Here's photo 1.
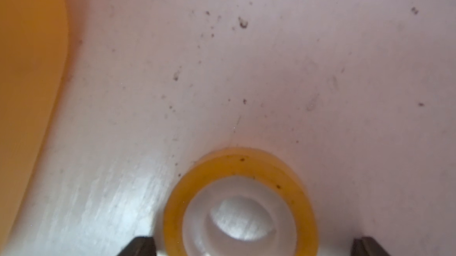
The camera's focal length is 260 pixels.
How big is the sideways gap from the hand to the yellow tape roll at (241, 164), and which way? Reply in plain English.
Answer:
Looks like 0.7 cm left.
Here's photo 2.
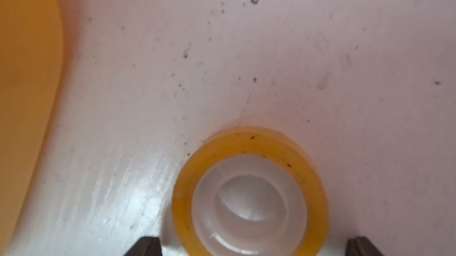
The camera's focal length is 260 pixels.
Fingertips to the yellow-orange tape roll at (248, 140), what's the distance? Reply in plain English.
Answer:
4.1 cm.
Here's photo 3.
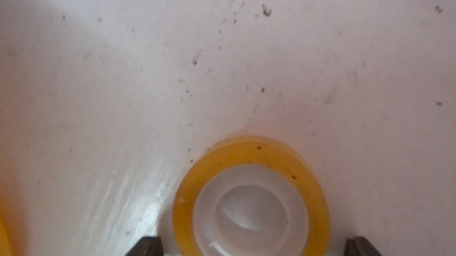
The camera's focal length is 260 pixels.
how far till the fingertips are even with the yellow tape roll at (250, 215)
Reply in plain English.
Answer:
I'd say 0.7 cm.
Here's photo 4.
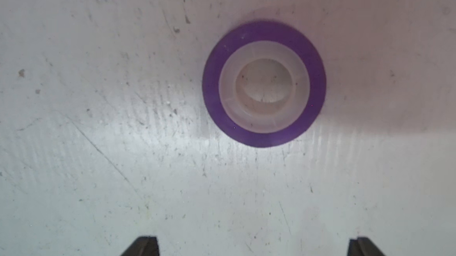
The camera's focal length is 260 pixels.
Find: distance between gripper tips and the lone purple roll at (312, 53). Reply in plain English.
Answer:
7.6 cm away.
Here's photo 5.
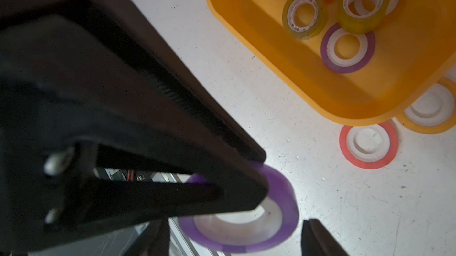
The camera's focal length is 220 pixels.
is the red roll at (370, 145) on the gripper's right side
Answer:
Yes
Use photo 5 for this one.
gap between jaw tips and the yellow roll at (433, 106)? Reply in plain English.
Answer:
Distance is 22.8 cm.
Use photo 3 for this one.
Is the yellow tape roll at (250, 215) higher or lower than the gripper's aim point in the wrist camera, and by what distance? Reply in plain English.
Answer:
Approximately 1.0 cm up.
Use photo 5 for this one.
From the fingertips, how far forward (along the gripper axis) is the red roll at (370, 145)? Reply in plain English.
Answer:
It's 13.2 cm.
